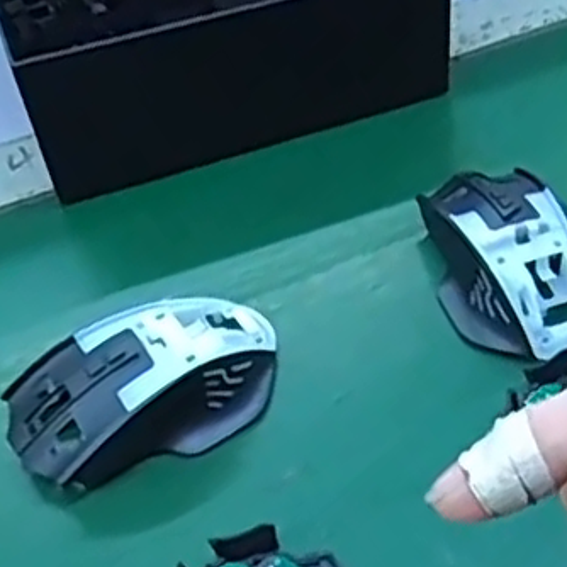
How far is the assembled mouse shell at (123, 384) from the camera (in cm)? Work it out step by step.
Endpoints: (7, 434), (278, 344)
True span ≈ 12.1 cm
Span in the image = sqrt((278 - 7)^2 + (434 - 344)^2) = 286 px
Focal length ≈ 970 px
Distance = focal length * true span / span in the image = 970 * 12.1 / 286 = 41.0 cm
